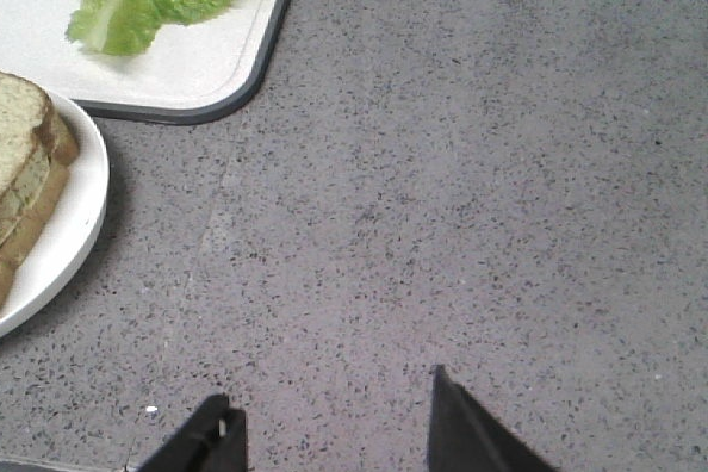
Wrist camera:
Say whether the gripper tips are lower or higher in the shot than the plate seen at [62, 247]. lower
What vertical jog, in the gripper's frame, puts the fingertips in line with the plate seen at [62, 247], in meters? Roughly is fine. down: 0.02 meters
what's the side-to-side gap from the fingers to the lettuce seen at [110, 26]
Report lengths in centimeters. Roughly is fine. left: 13 centimeters
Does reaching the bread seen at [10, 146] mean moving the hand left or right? left
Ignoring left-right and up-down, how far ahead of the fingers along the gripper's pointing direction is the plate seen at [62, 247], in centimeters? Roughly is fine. 18 centimeters
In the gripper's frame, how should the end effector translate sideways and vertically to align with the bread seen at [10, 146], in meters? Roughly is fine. left: 0.16 meters; up: 0.03 meters
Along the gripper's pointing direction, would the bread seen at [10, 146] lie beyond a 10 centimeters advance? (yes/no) yes
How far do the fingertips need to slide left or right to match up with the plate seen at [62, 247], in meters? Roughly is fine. left: 0.13 meters
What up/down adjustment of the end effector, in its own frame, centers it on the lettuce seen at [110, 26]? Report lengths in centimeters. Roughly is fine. up: 8 centimeters
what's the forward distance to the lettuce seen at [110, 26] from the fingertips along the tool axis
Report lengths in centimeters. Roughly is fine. 28 centimeters
